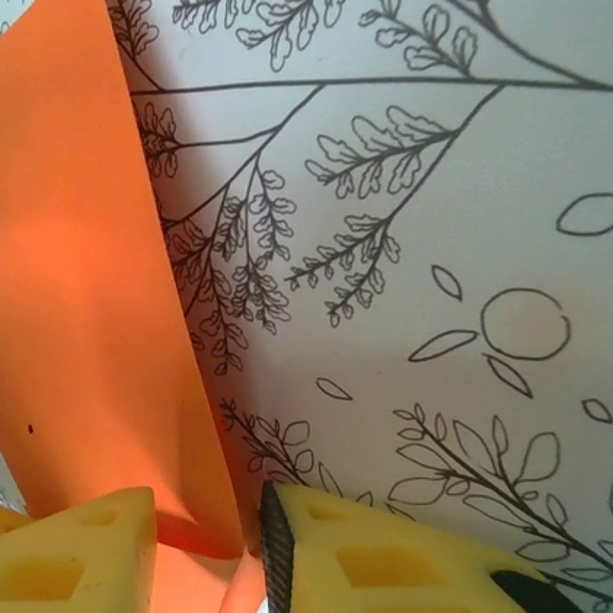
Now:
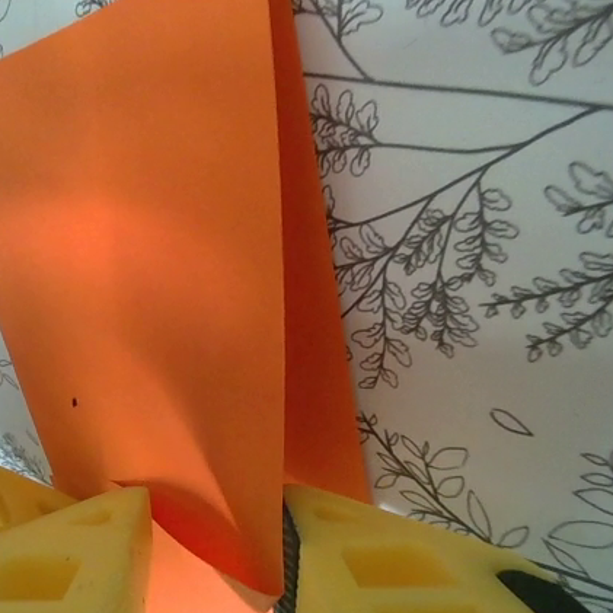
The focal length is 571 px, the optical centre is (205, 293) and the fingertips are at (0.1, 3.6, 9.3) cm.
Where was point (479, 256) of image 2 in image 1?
[273, 234]
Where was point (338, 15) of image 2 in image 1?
[129, 38]
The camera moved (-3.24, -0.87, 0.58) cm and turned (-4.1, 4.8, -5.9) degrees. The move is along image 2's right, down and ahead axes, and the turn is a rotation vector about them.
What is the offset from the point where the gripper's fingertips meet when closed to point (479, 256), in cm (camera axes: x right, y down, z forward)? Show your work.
Match in image 1: (273, 234)
Lens distortion: small
Without the rotation = (273, 234) rotated by (4.1, -4.8, 5.9) degrees = (233, 198)
Disparity in x = 233 − 479 = -246 px
Pixels from centre = 233 − 205 = 28 px
Depth = (focal length × move right − pixels from centre × move ahead) / disparity = (571 × (-3.24) − 28 × 0.58) / (-246) = (-1850.04 − 16.24) / (-246) = -1866.28 / (-246) = 7.6 cm
Right of the camera = (x − centre x) × depth / focal length = (479 − 205) × 7.6 / 571 = 3.6 cm
Down from the camera = (y − centre y) × depth / focal length = (256 − 293) × 7.6 / 571 = -0.5 cm
Offset = (right, down, depth) − fingertips = (3.6, -0.5, 7.6) − (0.1, 3.6, 9.3) = (3.5, -4.1, -1.7) cm
Between the fingers? no
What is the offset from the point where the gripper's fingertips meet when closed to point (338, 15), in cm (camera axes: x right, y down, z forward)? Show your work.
Match in image 1: (129, 38)
Lens distortion: small
Without the rotation = (129, 38) rotated by (4.1, -4.8, 5.9) degrees = (106, -26)
Disparity in x = 106 − 338 = -232 px
Pixels from centre = 106 − 205 = -99 px
Depth = (focal length × move right − pixels from centre × move ahead) / disparity = (571 × (-3.24) − (-99) × 0.58) / (-232) = (-1850.04 − (-57.42)) / (-232) = -1792.62 / (-232) = 7.7 cm
Right of the camera = (x − centre x) × depth / focal length = (338 − 205) × 7.7 / 571 = 1.8 cm
Down from the camera = (y − centre y) × depth / focal length = (15 − 293) × 7.7 / 571 = -3.7 cm
Offset = (right, down, depth) − fingertips = (1.8, -3.7, 7.7) − (0.1, 3.6, 9.3) = (1.7, -7.3, -1.6) cm
Between the fingers? no
